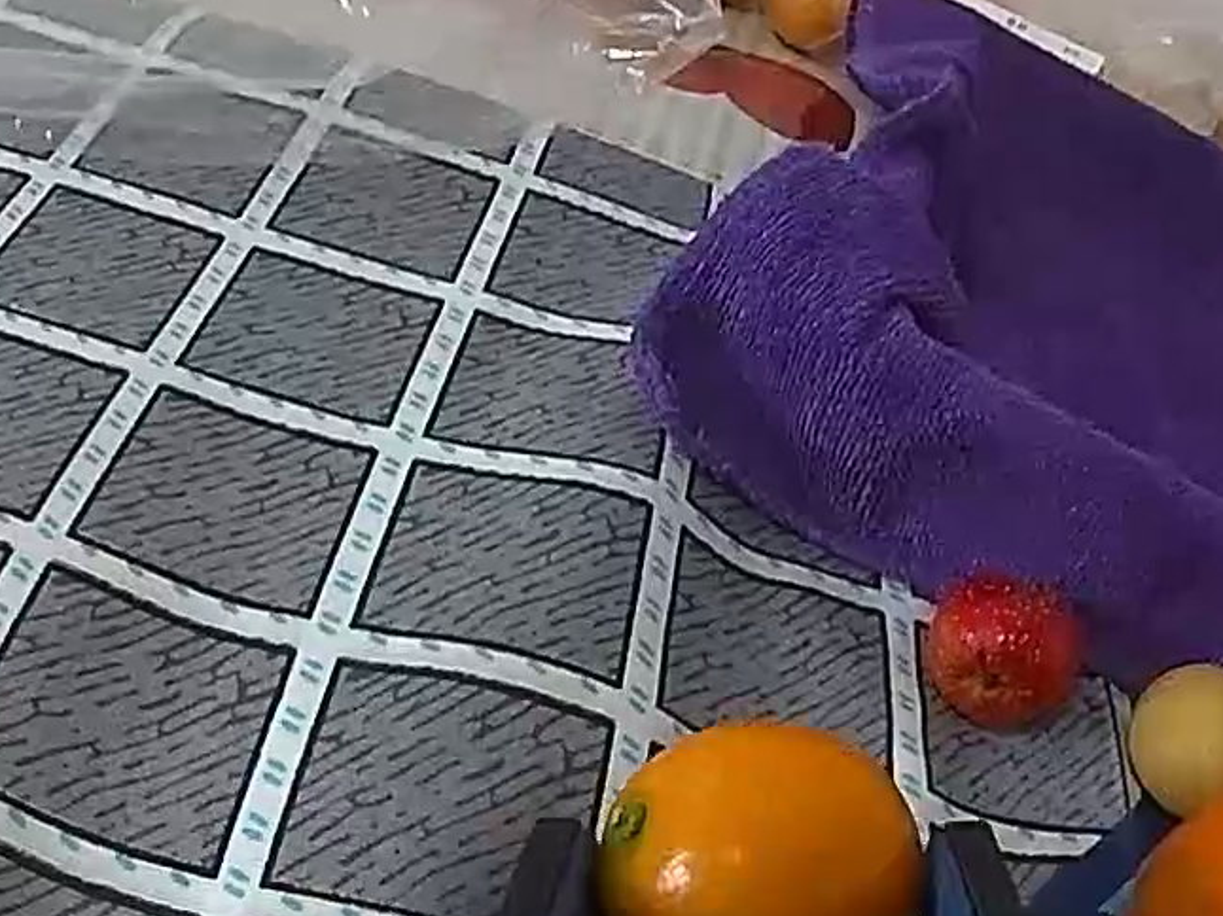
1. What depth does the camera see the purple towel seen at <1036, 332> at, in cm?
about 25.8cm
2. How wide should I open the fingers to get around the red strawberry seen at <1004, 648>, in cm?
about 2.5cm
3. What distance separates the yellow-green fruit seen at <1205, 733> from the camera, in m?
about 0.170m
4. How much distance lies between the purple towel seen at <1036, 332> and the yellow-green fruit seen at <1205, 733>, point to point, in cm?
about 11.8cm
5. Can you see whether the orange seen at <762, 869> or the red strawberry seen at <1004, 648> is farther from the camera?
the red strawberry
